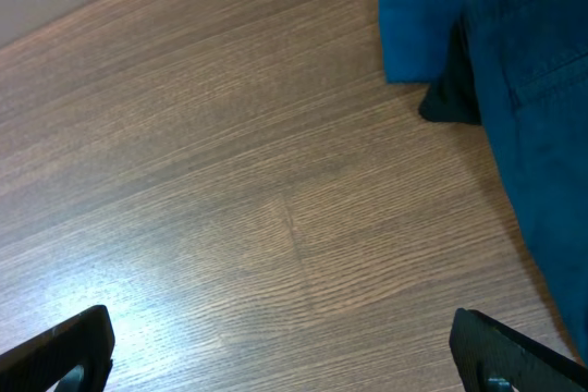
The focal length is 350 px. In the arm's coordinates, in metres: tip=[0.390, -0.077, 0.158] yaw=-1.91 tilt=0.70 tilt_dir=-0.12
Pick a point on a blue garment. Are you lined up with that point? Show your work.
Blue garment: pixel (417, 21)
Going straight down, the gripper lands at: (332, 301)
Offset right in the picture ≈ 0.076 m
Offset up in the picture ≈ 0.215 m
Picture right, in the arm's axes = (cos(yaw), sin(yaw)) = (cos(-1.91), sin(-1.91)) = (-0.333, -0.943)
Picture up, in the arm's axes = (-sin(yaw), cos(yaw)) = (0.943, -0.333)
Move = offset right · picture right + offset up · picture up = 0.076 · (-0.333, -0.943) + 0.215 · (0.943, -0.333) = (0.177, -0.143) m
New position = tip + move = (0.390, -0.077) + (0.177, -0.143) = (0.567, -0.220) m
Distance to move = √(0.177² + (-0.143)²) = 0.228 m
Lined up (within 0.02 m)? 0.228 ≥ 0.02, so no
